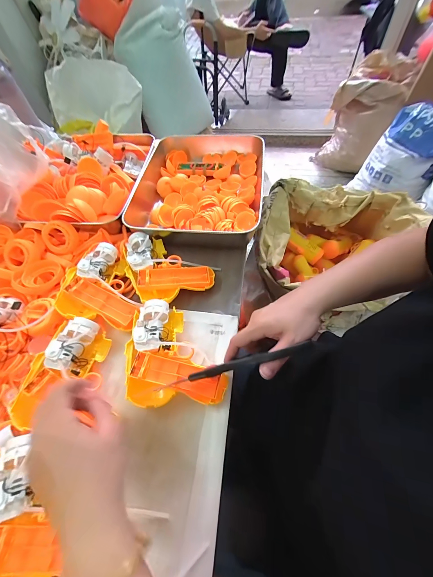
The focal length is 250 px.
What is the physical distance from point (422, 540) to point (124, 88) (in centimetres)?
141.6

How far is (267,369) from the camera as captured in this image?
26.5 cm

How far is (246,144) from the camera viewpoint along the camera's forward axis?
0.549 m

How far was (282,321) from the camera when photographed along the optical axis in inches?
11.17

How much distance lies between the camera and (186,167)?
56.5 centimetres

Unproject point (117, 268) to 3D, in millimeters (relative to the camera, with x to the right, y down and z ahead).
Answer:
(-167, -34, 420)

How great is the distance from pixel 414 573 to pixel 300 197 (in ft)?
2.326

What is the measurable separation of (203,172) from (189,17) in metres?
2.283

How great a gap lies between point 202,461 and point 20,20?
2406 millimetres

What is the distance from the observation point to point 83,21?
151.5cm

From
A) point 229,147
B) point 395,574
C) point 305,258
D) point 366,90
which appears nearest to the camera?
point 395,574

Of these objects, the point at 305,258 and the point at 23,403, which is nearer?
the point at 23,403

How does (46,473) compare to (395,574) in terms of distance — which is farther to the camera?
(395,574)

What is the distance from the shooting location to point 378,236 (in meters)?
0.712

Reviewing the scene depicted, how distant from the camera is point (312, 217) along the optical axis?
0.727 m

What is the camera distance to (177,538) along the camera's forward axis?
0.244m

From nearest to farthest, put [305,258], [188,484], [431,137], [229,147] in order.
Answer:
1. [188,484]
2. [229,147]
3. [305,258]
4. [431,137]

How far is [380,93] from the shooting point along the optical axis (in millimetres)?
1359

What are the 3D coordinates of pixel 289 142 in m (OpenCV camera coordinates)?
(0.588, -1.181, 2.011)

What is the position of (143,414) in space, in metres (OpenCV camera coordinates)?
(-0.089, 0.154, 0.302)

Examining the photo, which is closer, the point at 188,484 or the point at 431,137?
the point at 188,484

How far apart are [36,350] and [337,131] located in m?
2.089

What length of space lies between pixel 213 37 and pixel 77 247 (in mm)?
2259
